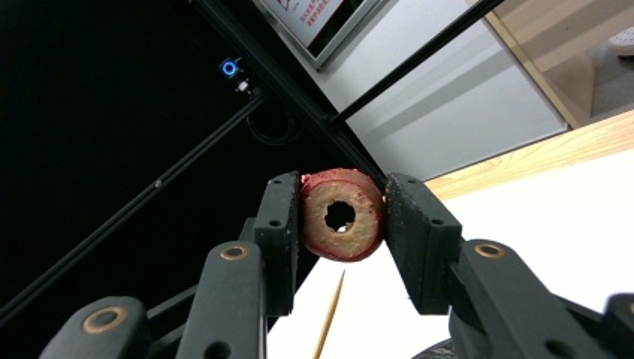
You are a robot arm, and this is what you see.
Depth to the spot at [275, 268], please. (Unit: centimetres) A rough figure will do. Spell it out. Seven centimetres
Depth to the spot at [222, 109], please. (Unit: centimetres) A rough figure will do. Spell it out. One hundred forty-one centimetres
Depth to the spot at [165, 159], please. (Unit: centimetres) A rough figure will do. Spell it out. One hundred twenty-four centimetres
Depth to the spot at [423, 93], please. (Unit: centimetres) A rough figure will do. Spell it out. One hundred fifty-one centimetres
